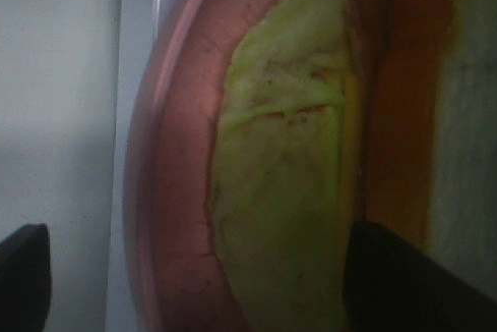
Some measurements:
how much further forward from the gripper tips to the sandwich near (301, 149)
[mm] 48 mm.
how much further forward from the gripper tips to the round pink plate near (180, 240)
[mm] 29 mm.
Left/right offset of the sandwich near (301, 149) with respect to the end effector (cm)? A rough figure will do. 3 cm right.
